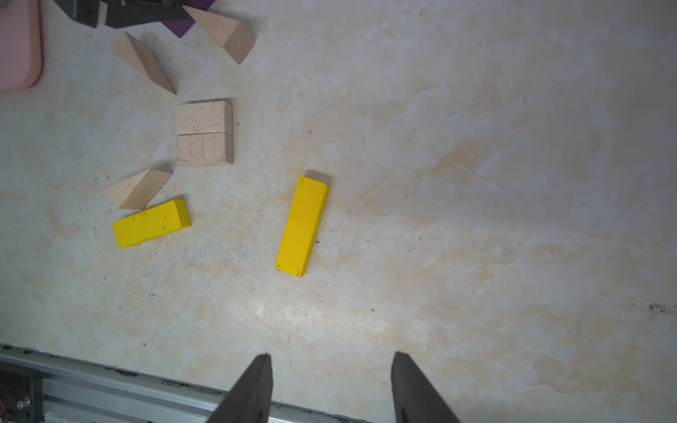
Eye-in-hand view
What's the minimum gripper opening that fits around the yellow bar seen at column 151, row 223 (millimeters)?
31
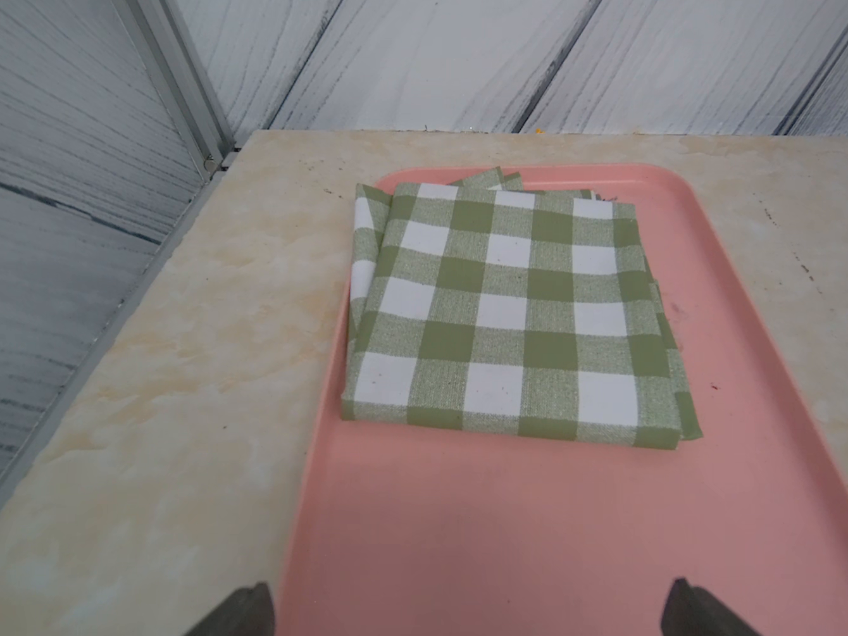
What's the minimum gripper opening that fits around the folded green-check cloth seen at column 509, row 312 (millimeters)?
157
